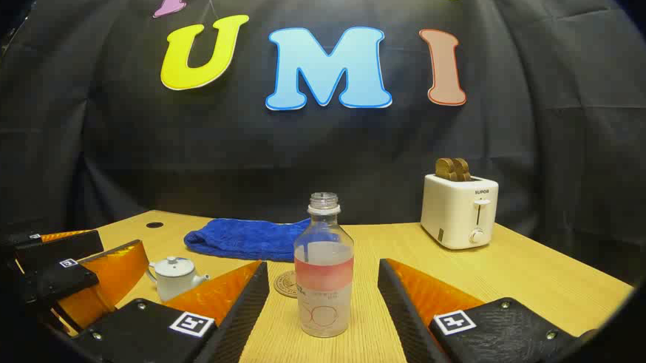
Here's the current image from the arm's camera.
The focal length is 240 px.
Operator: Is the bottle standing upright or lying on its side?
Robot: The bottle is standing upright.
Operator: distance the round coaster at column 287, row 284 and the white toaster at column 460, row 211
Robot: 35.0cm
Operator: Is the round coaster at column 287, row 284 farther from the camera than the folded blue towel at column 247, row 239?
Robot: nope
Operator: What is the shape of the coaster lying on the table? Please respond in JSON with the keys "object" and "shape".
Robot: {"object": "coaster", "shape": "round"}
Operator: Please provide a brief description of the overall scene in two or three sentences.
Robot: A light wooden table stands before a dark cloth backdrop decorated with large colourful letters. On the table are a bottle, a blue cloth, a small white teapot, a round coaster and a white toaster. Black and orange gripper fingers extend into view from both sides.
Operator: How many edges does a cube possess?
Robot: A cube possesses twelve edges.
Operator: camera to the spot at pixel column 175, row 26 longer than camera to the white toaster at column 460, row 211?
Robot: yep
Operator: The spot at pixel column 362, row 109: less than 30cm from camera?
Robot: nope
